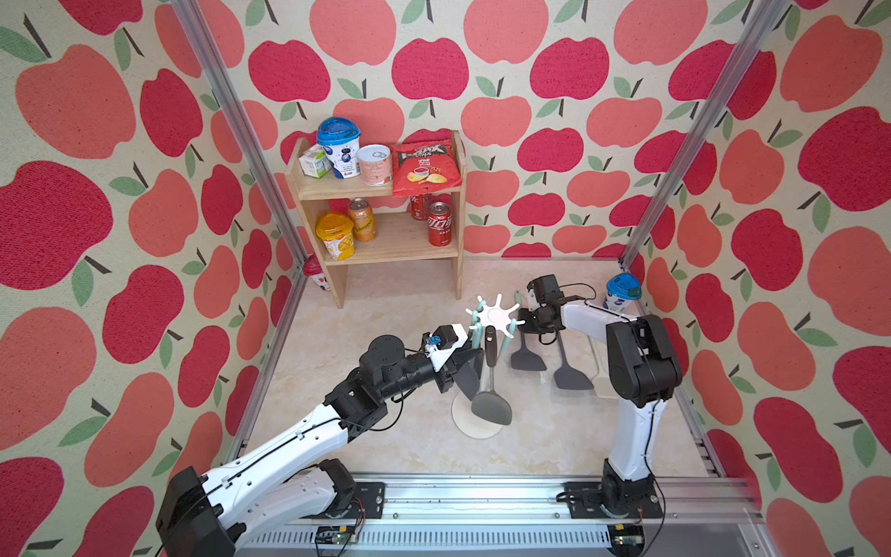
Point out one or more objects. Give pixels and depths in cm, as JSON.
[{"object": "grey spatula mint handle", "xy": [566, 378], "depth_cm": 92.5}, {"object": "red white cup behind shelf", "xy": [312, 268], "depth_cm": 107.0}, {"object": "yellow mango cup", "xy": [339, 242], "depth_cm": 88.4}]
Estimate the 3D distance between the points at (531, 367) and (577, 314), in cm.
27.1
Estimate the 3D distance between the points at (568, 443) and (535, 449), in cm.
8.6
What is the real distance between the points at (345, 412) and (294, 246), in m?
0.846
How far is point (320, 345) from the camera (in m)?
1.014
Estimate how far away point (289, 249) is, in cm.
120.3
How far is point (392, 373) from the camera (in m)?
0.537
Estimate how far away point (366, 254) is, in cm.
96.0
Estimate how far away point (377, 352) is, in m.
0.528
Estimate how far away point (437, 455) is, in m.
0.822
